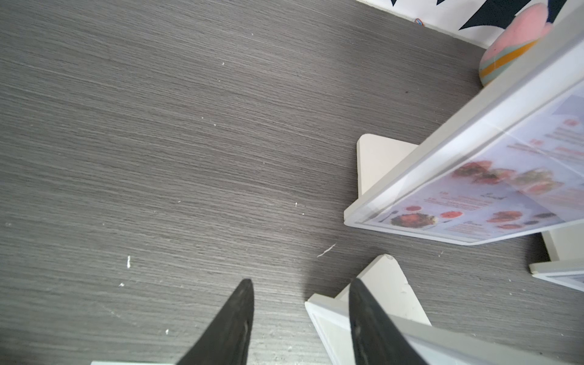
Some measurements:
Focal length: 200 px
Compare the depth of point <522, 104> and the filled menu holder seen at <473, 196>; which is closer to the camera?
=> Point <522, 104>.
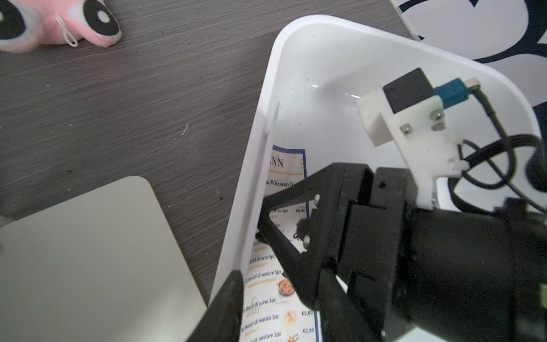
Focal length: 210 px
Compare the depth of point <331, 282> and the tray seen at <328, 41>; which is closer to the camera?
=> Point <331, 282>.
